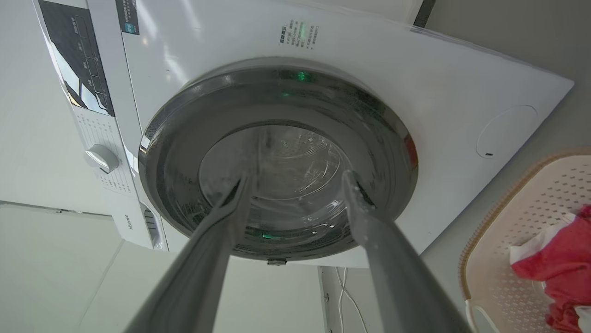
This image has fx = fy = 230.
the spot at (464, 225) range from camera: 57 cm
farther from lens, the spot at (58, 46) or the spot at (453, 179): The spot at (453, 179)
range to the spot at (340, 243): 54 cm
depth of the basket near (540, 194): 34 cm
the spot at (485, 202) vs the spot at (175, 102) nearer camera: The spot at (175, 102)
